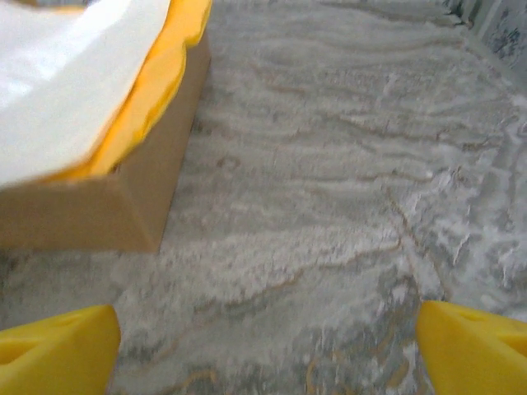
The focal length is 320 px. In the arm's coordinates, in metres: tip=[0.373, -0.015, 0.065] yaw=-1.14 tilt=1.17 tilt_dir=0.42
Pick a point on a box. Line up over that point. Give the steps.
Box: at (90, 206)
Going straight down, the gripper lands at: (267, 365)
Offset right in the picture ≈ -0.070 m
Offset up in the picture ≈ 0.049 m
Picture right, in the arm's axes = (cos(yaw), sin(yaw)) = (cos(-1.14), sin(-1.14)) = (0.418, -0.909)
Picture up, in the arm's axes = (-sin(yaw), cos(yaw)) = (0.909, 0.418)
Move = offset right · picture right + offset up · picture up = -0.070 · (0.418, -0.909) + 0.049 · (0.909, 0.418) = (0.015, 0.084) m
Target = tip + move = (0.373, -0.015) + (0.015, 0.084) = (0.388, 0.069) m
Distance to move = √(0.015² + 0.084²) = 0.085 m
Lined up before the move (within 0.02 m)? 0.085 ≥ 0.02, so no
